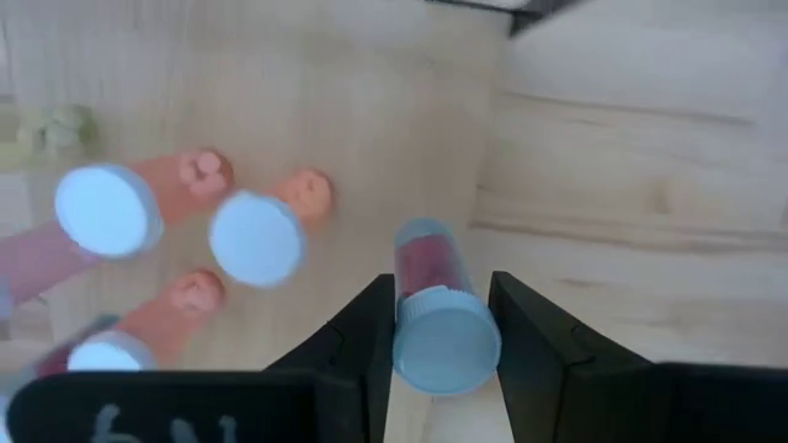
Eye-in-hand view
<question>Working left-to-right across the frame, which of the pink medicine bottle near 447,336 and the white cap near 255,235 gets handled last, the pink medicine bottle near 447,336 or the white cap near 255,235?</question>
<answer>The pink medicine bottle.</answer>
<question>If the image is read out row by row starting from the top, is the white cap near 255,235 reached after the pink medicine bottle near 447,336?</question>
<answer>No.</answer>
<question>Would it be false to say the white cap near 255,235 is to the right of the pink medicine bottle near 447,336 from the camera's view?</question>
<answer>Yes.</answer>
